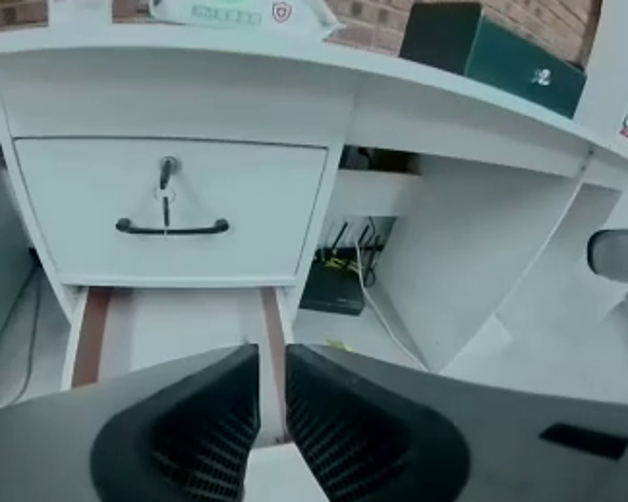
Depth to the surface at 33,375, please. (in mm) ~543 mm
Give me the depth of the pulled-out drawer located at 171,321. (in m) ~0.474 m
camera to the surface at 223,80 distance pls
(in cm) ~20.2 cm
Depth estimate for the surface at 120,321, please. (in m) ~0.440 m
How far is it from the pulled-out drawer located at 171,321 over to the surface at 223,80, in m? ~0.420 m
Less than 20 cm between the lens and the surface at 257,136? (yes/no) no
